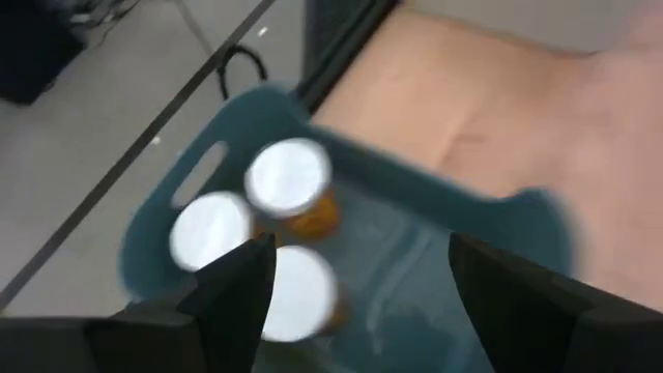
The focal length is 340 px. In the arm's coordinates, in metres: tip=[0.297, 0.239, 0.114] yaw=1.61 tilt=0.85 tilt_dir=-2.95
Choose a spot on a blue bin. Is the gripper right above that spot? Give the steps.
Blue bin: at (497, 224)
Where the gripper would land: (385, 306)
Error right in the image ≈ 0.067 m
Error up in the image ≈ 0.036 m
Image right, in the arm's axes = (cos(yaw), sin(yaw)) = (cos(1.61), sin(1.61)) = (-0.039, 0.999)
Image up, in the arm's axes = (-sin(yaw), cos(yaw)) = (-0.999, -0.039)
Move = error right × image right + error up × image up = 0.067 × (-0.039, 0.999) + 0.036 × (-0.999, -0.039) = (-0.039, 0.066) m
Target = tip + move = (0.297, 0.239) + (-0.039, 0.066) = (0.258, 0.305) m
Distance to move = √((-0.039)² + 0.066²) = 0.077 m
Lined up (within 0.02 m)? 0.077 ≥ 0.02, so no
